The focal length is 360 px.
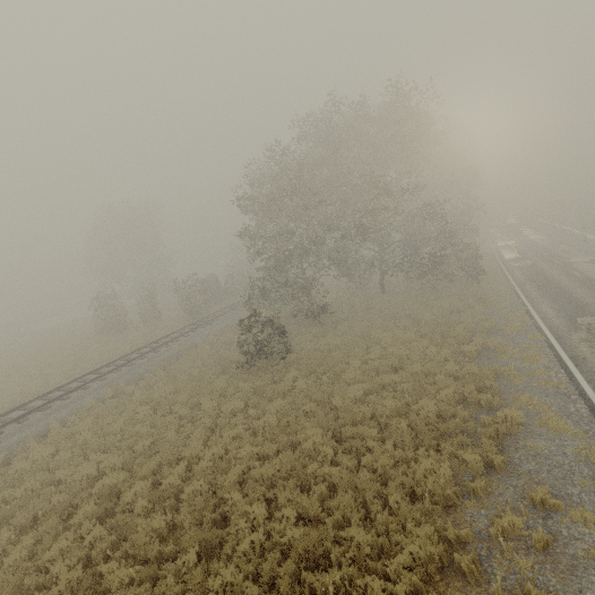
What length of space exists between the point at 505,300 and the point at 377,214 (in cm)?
916

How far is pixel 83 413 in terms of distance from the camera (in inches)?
637

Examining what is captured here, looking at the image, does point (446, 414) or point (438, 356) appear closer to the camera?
point (446, 414)

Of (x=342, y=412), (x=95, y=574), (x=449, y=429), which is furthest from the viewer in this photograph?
(x=342, y=412)

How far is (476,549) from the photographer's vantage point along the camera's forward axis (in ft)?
23.4

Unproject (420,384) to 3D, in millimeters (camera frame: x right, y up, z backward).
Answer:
(4221, -2952, -12710)

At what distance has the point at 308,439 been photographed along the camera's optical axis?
11.1 meters

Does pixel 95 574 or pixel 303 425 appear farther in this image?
pixel 303 425

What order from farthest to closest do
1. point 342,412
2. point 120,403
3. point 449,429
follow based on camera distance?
point 120,403 > point 342,412 > point 449,429

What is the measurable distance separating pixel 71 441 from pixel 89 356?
51.9 ft

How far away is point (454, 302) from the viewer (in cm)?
2256

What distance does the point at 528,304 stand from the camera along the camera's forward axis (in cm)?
1988

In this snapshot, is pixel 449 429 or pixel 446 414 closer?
pixel 449 429

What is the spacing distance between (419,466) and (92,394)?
647 inches

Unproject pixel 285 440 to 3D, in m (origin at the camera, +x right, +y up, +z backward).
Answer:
(-0.38, -4.40, -11.46)

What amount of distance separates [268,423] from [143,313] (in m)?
26.3

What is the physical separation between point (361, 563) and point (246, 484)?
3.57 metres

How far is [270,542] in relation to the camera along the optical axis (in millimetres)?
8126

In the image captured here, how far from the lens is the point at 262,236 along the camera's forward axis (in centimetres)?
2339
